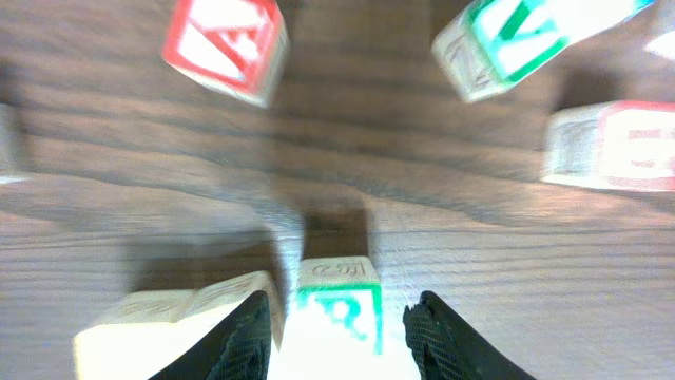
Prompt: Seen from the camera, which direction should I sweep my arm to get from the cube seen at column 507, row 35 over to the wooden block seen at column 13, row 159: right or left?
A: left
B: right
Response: A

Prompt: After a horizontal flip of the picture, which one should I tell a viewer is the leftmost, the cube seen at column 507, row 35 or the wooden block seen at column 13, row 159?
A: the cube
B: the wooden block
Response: A

